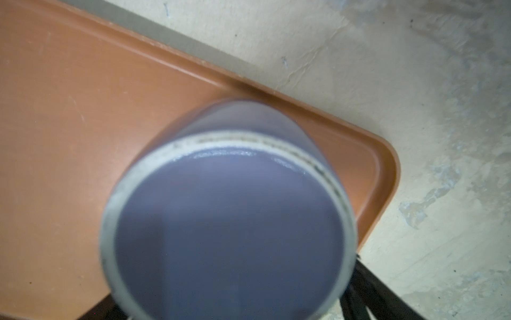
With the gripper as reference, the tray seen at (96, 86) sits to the left.
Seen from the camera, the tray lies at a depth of 11.6 cm.
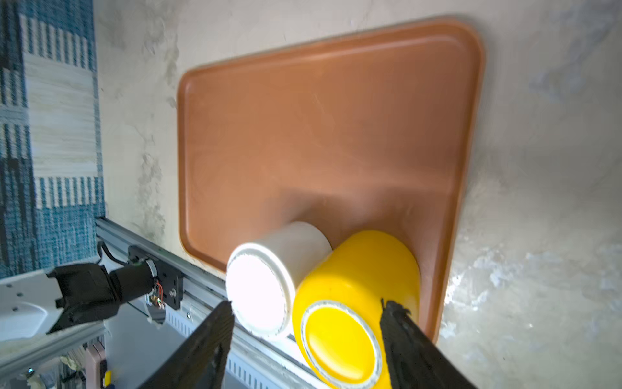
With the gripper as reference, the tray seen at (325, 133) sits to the right.
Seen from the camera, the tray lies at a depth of 22.9 cm.
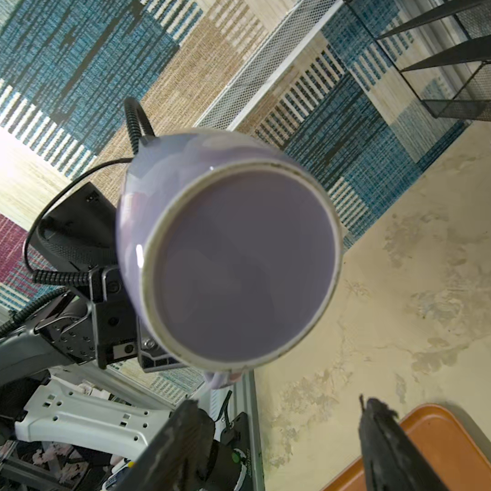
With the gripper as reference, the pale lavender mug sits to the left.
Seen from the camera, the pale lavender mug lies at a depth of 9.8 cm.
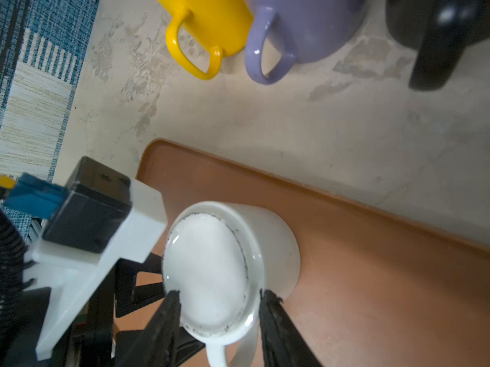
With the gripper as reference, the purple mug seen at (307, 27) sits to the right.
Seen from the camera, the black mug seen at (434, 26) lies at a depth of 9.3 cm.
